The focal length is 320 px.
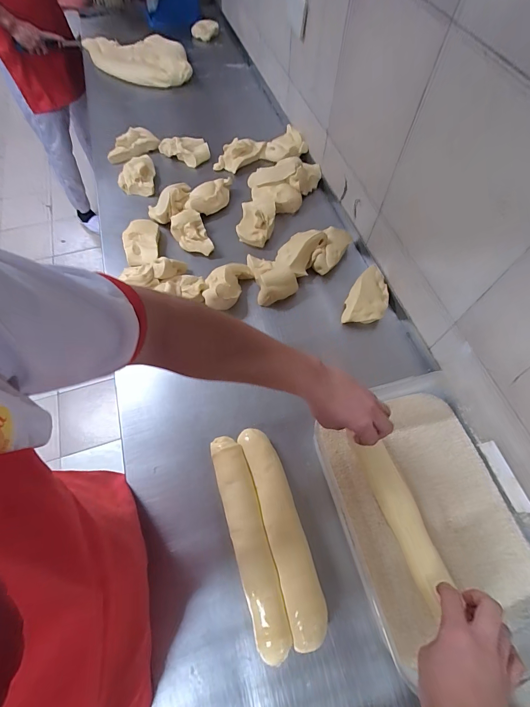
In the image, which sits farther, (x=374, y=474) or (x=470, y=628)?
(x=374, y=474)

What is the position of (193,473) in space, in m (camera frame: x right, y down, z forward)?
(-0.127, 0.212, 0.575)

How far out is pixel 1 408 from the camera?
210 millimetres

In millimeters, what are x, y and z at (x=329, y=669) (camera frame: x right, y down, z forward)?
(88, 434, 446)

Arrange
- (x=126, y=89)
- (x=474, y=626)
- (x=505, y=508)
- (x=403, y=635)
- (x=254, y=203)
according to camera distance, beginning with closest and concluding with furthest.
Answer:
(x=474, y=626)
(x=403, y=635)
(x=505, y=508)
(x=254, y=203)
(x=126, y=89)

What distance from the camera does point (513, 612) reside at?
0.478 m

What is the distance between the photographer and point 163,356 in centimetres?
36.9

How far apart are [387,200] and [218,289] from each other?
1.339 feet

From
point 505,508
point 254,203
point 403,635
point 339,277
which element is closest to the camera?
point 403,635

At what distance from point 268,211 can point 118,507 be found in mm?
726

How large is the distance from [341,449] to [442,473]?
177 millimetres

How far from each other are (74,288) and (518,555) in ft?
2.322

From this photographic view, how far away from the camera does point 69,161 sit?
1.802m

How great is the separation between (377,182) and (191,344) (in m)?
0.587

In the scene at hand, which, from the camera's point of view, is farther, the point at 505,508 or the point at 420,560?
the point at 505,508

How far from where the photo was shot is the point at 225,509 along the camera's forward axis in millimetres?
504

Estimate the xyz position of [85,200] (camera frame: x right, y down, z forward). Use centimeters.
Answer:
(-110.9, -94.2, 200.0)

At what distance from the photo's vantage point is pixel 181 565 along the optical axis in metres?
0.506

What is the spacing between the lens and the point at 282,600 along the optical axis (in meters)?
0.449

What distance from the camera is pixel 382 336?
2.333 ft

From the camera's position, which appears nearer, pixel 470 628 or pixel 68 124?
pixel 470 628

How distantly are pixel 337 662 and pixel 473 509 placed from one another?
311 mm

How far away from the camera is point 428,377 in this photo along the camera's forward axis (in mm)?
578
